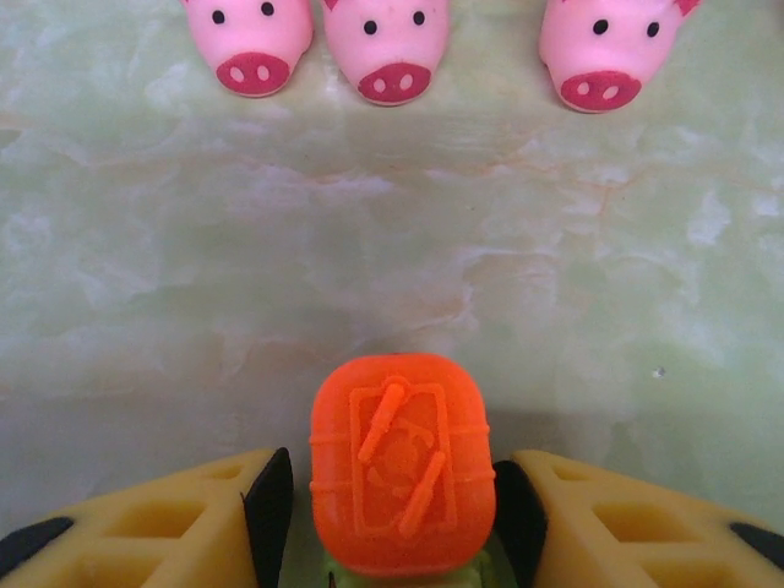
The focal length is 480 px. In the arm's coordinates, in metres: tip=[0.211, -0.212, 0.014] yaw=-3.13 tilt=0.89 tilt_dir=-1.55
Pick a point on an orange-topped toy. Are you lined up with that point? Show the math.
Orange-topped toy: at (401, 459)
Going straight down, the gripper lands at: (397, 444)
Offset right in the image ≈ 0.001 m
Offset up in the image ≈ -0.004 m
Image right, in the arm's axes = (cos(yaw), sin(yaw)) = (cos(-3.13), sin(-3.13)) = (-1.000, -0.012)
Image up, in the arm's axes = (-sin(yaw), cos(yaw)) = (0.012, -1.000)
Move = offset right · image right + offset up · image up = 0.001 · (-1.000, -0.012) + (-0.004) · (0.012, -1.000) = (-0.001, 0.004) m
Goal = tip + move = (0.211, -0.212) + (-0.001, 0.004) = (0.210, -0.208) m
Length of the move = √((-0.001)² + 0.004²) = 0.004 m
Lined up (within 0.02 m)? 0.004 < 0.02, so yes
